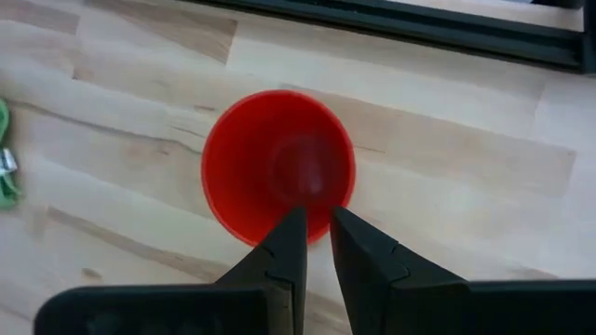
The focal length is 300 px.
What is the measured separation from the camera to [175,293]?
0.113 feet

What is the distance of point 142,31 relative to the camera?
0.962ft

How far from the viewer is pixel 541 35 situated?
207mm

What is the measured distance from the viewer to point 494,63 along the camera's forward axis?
22.4cm

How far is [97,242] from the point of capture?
298 millimetres

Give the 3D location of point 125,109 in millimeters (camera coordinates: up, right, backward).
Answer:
(57, -167, -295)

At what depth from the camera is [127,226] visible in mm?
291

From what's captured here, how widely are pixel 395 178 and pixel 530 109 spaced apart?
4.23 inches

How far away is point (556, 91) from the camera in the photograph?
21.5cm

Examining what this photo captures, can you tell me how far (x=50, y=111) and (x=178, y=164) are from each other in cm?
16.3

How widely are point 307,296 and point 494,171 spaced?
0.17 meters

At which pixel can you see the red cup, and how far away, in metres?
(277, 167), 0.251 metres

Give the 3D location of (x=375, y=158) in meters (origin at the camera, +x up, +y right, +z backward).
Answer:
(0.007, 0.063, -0.242)

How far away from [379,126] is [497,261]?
132mm

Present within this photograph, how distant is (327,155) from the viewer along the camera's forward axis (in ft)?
0.79

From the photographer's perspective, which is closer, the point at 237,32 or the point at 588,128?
the point at 588,128

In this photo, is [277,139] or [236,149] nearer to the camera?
[236,149]

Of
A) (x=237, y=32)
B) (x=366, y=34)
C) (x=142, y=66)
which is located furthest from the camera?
(x=142, y=66)
